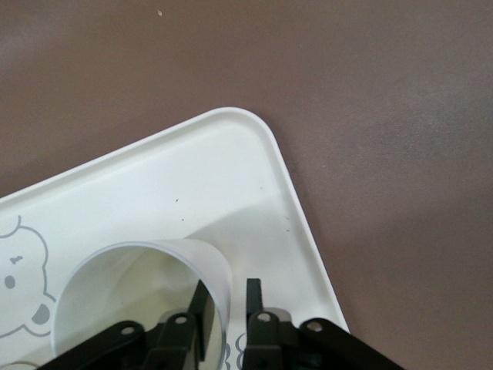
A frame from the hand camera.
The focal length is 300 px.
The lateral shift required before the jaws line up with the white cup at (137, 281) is 6.0 cm to the left.
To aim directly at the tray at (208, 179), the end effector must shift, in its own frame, up.
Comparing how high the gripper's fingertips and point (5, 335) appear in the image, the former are higher.
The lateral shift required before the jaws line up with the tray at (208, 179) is 1.6 cm to the left.
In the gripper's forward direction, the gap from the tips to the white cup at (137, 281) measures 2.7 cm.
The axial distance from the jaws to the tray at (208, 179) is 4.7 cm.
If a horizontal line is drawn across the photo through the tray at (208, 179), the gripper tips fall below it.
